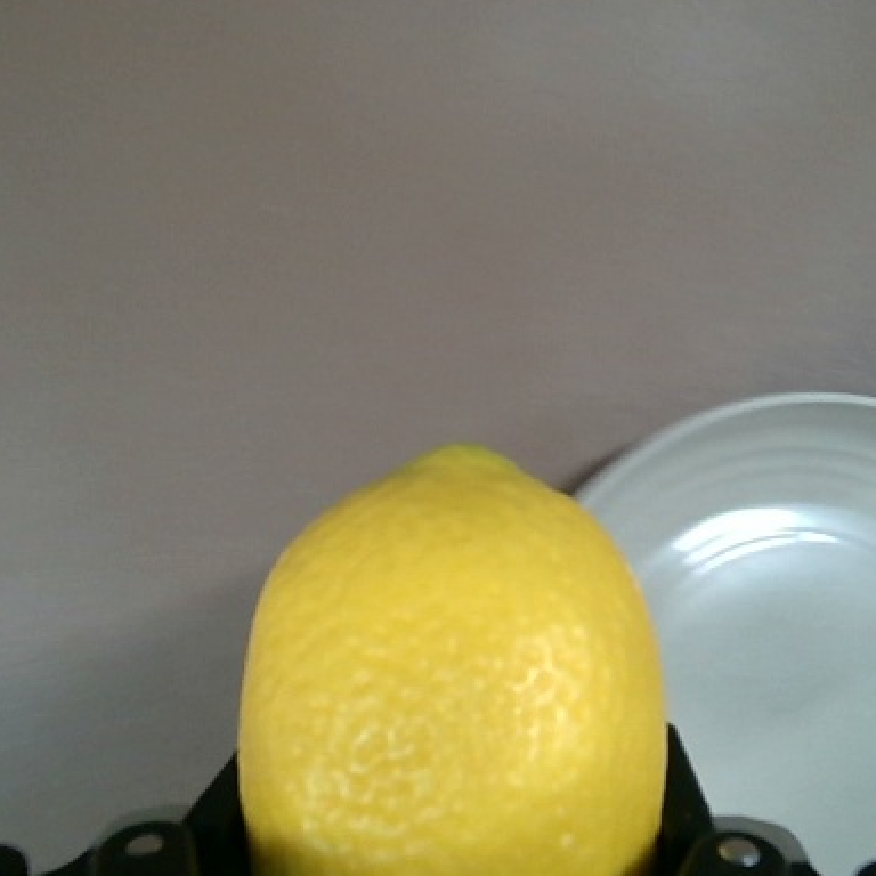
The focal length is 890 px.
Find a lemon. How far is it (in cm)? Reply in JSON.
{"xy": [452, 740], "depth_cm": 10.3}
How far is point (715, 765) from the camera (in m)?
0.24
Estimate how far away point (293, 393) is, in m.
0.26
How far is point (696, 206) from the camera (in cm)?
27.7
